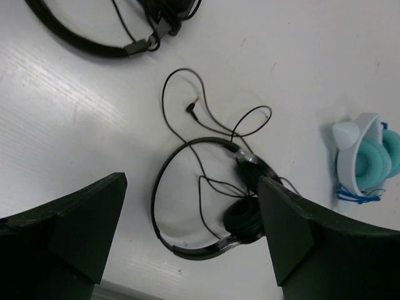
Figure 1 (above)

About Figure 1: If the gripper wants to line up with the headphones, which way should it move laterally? right
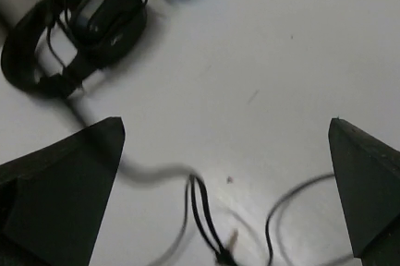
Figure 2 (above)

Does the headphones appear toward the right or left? left
